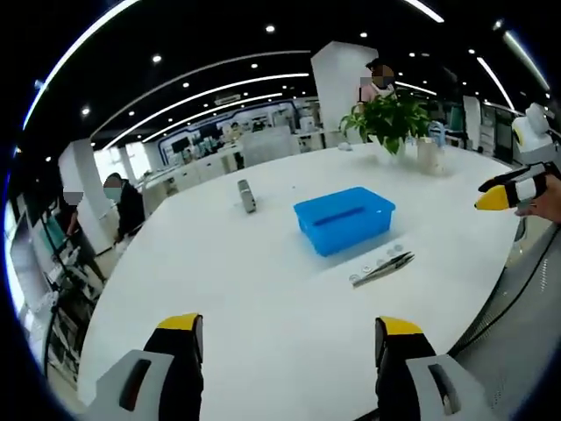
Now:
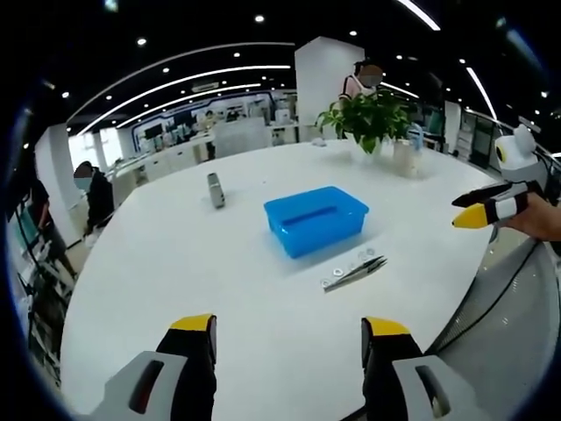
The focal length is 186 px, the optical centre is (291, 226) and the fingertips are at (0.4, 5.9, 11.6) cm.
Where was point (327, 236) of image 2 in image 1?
[356, 233]
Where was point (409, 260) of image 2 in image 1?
[436, 254]
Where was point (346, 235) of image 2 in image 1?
[375, 232]
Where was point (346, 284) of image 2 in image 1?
[374, 279]
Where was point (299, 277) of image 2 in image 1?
[328, 274]
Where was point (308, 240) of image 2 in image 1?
[337, 239]
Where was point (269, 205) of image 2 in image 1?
[299, 207]
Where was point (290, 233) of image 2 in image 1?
[320, 233]
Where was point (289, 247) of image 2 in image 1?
[319, 246]
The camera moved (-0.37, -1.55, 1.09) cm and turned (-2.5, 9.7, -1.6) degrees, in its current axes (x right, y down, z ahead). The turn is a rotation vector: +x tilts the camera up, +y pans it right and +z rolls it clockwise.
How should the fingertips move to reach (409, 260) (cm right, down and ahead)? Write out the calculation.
In image 1: (436, 254)
Lens distortion: too large to triangulate
Estimated depth ~ 28.0 cm
Right of the camera ~ 21.2 cm
Down from the camera ~ 5.9 cm
Offset = (right, down, depth) - fingertips = (21.2, 5.9, 28.0) - (0.4, 5.9, 11.6) = (20.8, 0.0, 16.4) cm
Would the fingertips close on that exact spot? no
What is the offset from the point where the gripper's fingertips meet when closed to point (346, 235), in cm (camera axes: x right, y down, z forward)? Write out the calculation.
In image 1: (375, 232)
Lens distortion: small
Corrected for the turn = (375, 232) rotated by (2.5, -9.7, 1.6) degrees = (339, 226)
Shift in y = 226 - 235 = -9 px, too small to triangulate
Estimated depth ~ 33.9 cm
Right of the camera ~ 10.4 cm
Down from the camera ~ 1.7 cm
Offset = (right, down, depth) - fingertips = (10.4, 1.7, 33.9) - (0.4, 5.9, 11.6) = (10.0, -4.2, 22.3) cm
Would the fingertips close on that exact spot? no
